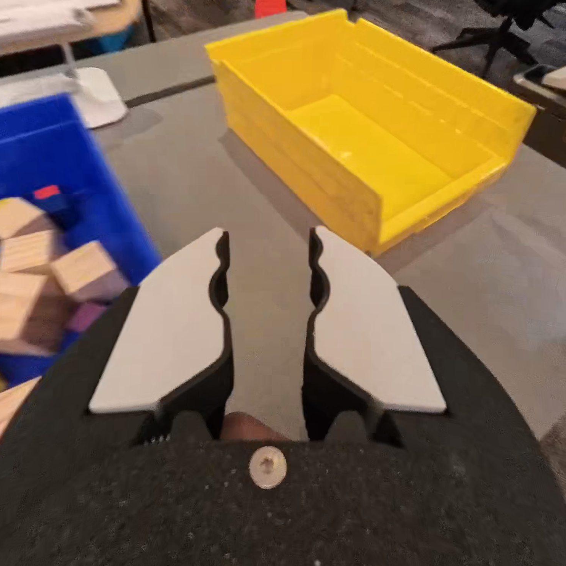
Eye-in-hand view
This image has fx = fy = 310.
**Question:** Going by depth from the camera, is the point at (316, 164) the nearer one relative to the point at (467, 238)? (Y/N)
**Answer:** Y

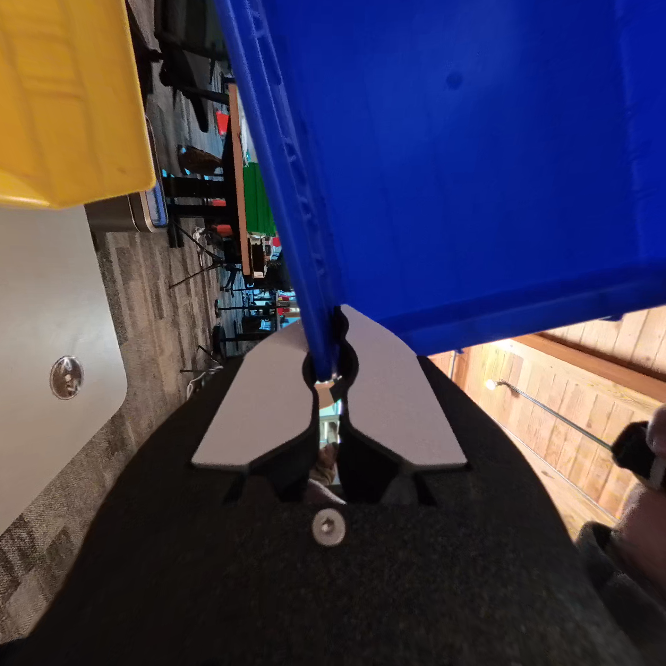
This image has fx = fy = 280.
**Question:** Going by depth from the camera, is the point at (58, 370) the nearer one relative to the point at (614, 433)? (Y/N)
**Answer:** Y

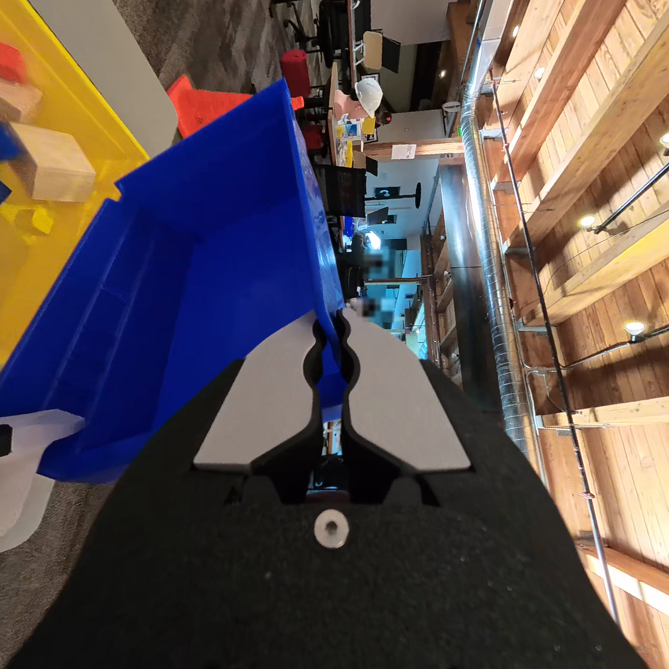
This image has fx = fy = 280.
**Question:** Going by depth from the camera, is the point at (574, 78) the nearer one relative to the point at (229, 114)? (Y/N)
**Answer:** N

